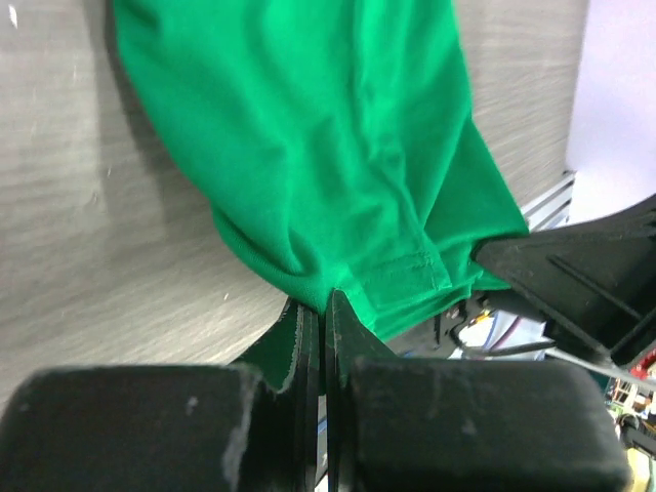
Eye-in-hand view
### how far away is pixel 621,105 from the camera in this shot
Roughly 21.0 in from the viewpoint.

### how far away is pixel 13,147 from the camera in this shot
Roughly 4.8 in from the viewpoint.

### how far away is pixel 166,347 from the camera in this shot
Roughly 6.8 in from the viewpoint.

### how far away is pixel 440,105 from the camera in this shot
Roughly 10.1 in from the viewpoint.

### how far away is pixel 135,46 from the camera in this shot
Roughly 5.4 in from the viewpoint.

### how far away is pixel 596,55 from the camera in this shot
Roughly 21.0 in from the viewpoint.

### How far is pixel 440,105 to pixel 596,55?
Somewhere around 17.0 in.

